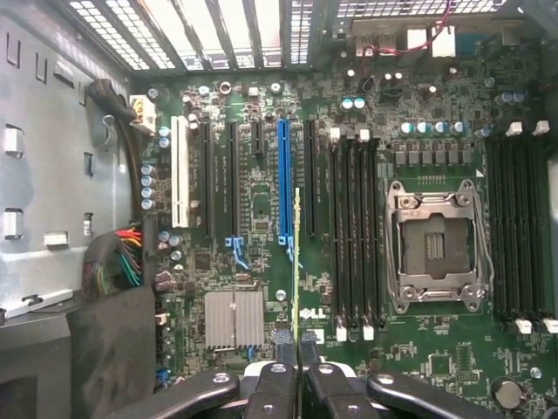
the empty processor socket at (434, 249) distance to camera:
0.266 metres
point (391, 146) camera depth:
0.272 metres
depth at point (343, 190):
0.270 metres
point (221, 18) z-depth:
0.205 metres
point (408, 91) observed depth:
0.274 metres
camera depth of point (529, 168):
0.267 metres
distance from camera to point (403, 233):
0.267 metres
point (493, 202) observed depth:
0.267 metres
